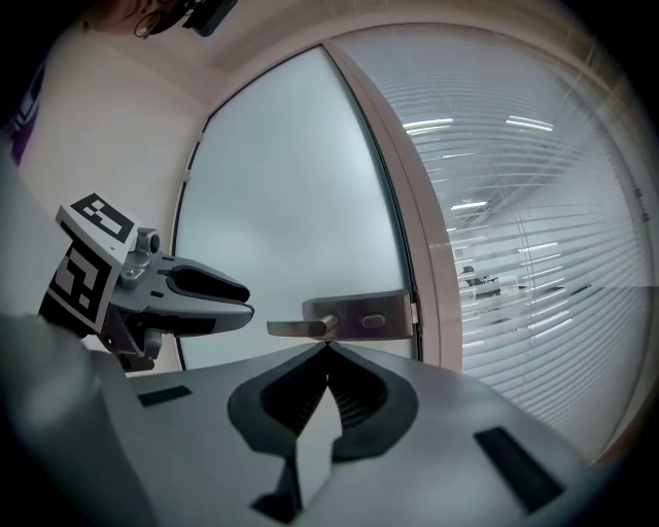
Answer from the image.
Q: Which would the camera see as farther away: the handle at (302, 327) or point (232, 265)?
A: My answer is point (232, 265).
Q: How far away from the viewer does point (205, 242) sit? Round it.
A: Roughly 44 centimetres from the viewpoint.
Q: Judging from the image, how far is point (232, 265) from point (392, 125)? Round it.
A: It's about 48 centimetres.
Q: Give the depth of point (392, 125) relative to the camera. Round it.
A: 22 centimetres from the camera.
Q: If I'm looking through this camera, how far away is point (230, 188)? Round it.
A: Close to 41 centimetres.
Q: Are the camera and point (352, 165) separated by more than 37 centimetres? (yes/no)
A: No
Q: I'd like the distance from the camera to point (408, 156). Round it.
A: About 21 centimetres.
